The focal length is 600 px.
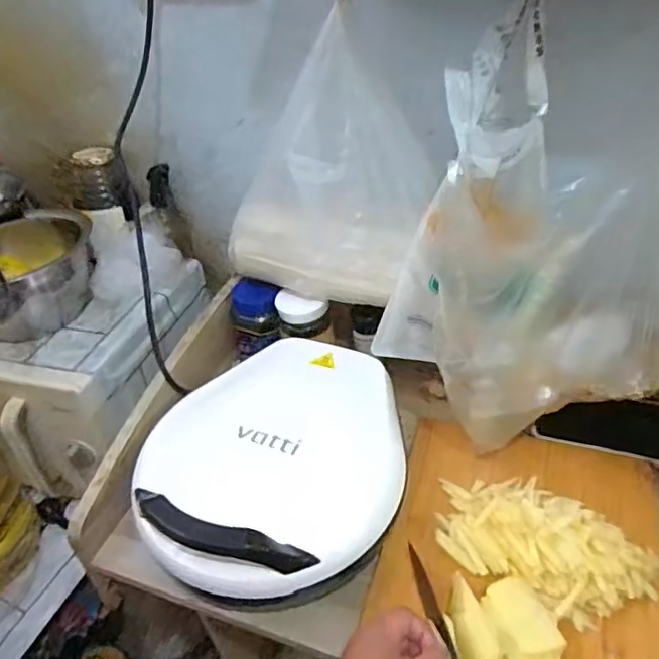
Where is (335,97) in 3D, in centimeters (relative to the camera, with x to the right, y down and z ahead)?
(0.6, -23.8, 60.6)

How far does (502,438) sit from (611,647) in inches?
8.29

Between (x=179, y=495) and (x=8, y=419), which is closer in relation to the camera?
(x=179, y=495)

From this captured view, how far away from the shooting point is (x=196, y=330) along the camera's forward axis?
0.759 metres

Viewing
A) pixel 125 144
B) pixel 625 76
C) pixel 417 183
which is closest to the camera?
pixel 625 76

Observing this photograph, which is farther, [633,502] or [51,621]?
[51,621]

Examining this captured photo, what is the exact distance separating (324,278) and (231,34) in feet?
0.985

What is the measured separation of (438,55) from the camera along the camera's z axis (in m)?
0.561

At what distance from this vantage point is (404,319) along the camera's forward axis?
2.218 ft

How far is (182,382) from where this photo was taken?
71.5cm

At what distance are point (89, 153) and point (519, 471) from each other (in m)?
0.722

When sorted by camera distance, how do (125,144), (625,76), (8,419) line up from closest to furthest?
1. (625,76)
2. (8,419)
3. (125,144)

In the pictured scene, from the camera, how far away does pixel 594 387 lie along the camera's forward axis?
0.626 m

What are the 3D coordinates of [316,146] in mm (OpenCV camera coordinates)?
(-13, -194, 627)

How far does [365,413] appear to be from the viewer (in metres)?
0.652

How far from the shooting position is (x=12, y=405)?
74.9 centimetres

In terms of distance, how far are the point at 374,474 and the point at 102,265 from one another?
48.8 centimetres

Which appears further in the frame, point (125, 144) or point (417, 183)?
point (125, 144)

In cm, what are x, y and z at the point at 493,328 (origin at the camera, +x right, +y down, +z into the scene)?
(15.1, -0.1, 55.2)

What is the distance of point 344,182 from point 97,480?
1.339 feet

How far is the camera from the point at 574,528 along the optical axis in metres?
0.559

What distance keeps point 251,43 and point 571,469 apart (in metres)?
0.598

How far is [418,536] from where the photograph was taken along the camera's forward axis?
1.985 ft
